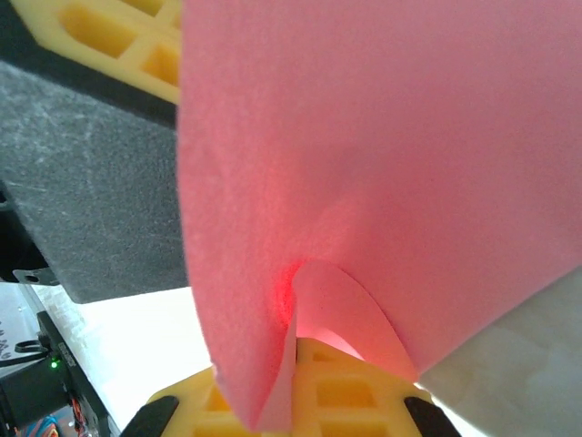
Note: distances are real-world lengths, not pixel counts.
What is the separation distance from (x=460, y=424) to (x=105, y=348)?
0.302 m

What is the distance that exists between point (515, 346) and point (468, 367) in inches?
0.49

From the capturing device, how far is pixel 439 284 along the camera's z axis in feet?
0.246

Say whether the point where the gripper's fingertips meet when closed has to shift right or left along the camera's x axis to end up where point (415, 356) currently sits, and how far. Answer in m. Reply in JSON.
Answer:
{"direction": "right", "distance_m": 0.030}

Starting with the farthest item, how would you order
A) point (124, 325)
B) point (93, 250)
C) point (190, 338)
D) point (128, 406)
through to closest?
point (128, 406)
point (124, 325)
point (190, 338)
point (93, 250)

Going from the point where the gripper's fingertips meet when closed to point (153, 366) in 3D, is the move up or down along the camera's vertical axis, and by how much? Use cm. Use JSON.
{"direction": "down", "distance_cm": 5.7}

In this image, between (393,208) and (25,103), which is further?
(393,208)

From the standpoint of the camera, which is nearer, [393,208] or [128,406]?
[393,208]

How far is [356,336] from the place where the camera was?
0.091 meters

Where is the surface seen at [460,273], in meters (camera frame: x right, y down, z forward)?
(0.034, 0.010, 0.071)

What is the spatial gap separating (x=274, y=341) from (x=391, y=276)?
3.1 centimetres

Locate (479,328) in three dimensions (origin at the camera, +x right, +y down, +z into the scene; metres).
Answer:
(0.040, 0.022, 0.075)

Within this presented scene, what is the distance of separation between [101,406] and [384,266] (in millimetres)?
417

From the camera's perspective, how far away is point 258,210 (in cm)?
6.0

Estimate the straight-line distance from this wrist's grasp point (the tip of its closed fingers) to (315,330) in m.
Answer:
0.009

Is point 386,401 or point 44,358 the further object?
point 44,358

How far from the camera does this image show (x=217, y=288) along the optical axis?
0.165 ft

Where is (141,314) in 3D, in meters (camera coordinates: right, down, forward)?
(-0.092, 0.057, 0.219)

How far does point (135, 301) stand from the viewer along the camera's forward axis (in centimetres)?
22.1

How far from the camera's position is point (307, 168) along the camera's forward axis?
0.070 m

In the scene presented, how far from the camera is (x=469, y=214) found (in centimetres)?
6.6

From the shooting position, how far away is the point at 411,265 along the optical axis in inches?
3.05

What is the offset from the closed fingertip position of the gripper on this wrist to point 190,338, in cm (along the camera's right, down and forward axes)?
(-5.1, 2.3, 8.5)

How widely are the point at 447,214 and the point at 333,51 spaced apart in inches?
1.45

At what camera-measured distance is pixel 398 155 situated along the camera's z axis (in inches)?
2.75

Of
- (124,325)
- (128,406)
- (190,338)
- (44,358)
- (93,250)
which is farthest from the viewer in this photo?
(44,358)
